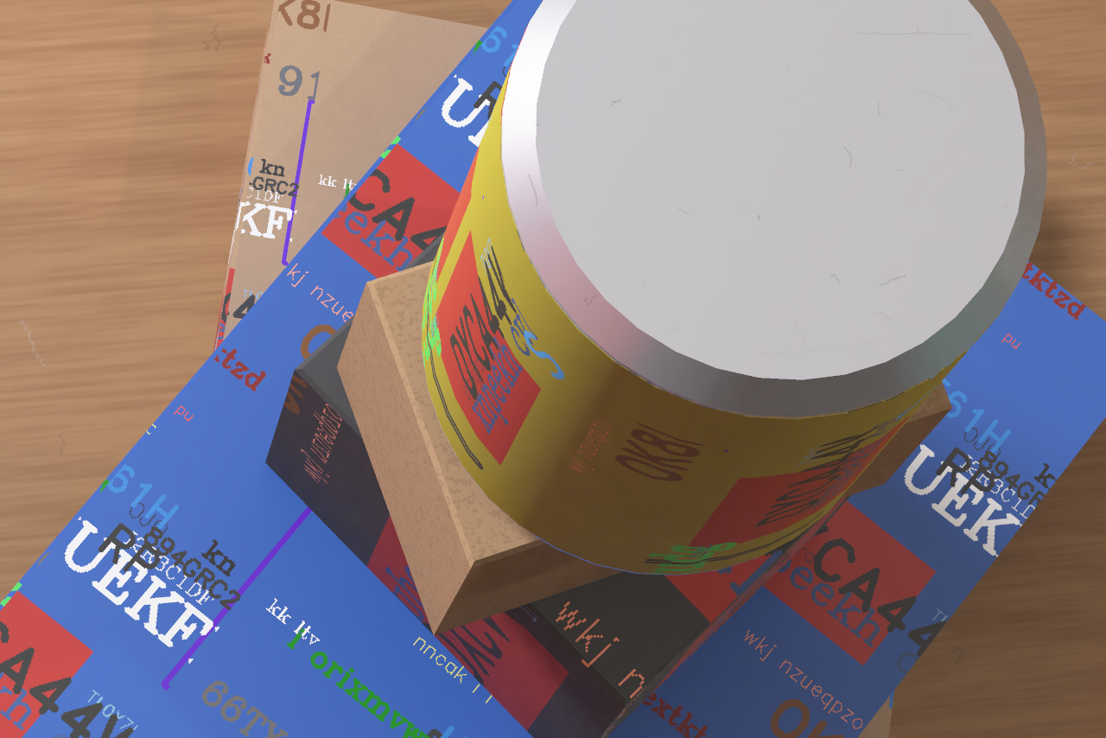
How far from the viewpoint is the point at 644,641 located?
0.764 metres

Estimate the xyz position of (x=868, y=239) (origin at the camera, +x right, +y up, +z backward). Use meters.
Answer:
(0.042, 0.017, -0.612)

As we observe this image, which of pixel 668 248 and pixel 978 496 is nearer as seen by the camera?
pixel 668 248

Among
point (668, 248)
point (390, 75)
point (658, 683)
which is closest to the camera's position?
point (668, 248)

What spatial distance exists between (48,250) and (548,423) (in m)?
0.258

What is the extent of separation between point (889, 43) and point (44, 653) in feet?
0.854

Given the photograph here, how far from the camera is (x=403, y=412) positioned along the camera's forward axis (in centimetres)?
72.1

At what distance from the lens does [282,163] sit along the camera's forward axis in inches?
34.36

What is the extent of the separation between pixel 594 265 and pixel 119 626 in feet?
0.788

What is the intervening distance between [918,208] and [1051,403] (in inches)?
9.79

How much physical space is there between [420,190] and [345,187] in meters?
0.027

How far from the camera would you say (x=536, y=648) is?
2.555ft

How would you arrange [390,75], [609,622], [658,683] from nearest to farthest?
1. [609,622]
2. [658,683]
3. [390,75]

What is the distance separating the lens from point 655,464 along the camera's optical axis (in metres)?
0.642

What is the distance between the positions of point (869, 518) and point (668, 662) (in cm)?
9.4

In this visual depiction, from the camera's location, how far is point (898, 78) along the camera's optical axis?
2.027 ft

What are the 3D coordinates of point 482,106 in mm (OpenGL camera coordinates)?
(-13, 49, -856)

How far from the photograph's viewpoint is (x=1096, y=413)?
85.7 cm

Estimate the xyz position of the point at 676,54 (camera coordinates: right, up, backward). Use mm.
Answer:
(16, 42, -615)

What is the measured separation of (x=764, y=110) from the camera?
0.614 metres

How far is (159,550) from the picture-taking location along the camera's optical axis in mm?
828

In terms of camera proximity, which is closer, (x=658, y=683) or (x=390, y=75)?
(x=658, y=683)
